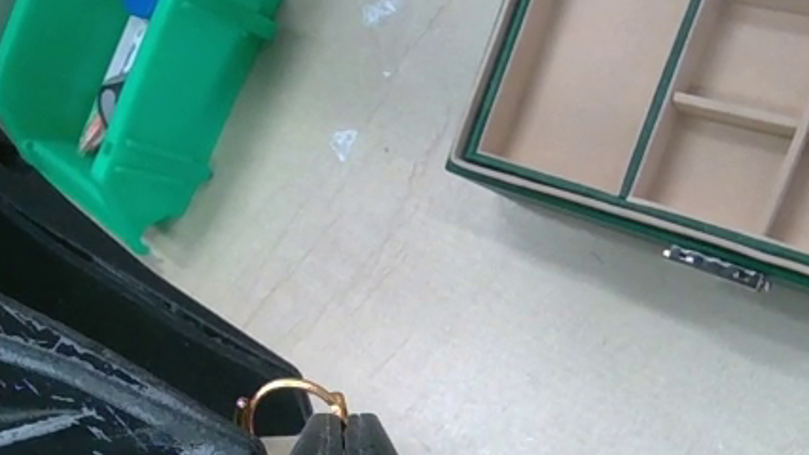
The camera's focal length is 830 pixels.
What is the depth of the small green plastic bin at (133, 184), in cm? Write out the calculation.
Real size ≈ 13.2 cm
Edge pixels: (13, 8), (230, 108)
Apparent size = √((230 − 13)² + (108 − 8)²) = 239 px
Distance = focal length × real size ÷ apparent size = 830 × 13.2 ÷ 239 = 45.8 cm
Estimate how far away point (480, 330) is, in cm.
39.5
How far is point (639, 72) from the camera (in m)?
0.31
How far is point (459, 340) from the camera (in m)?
0.40
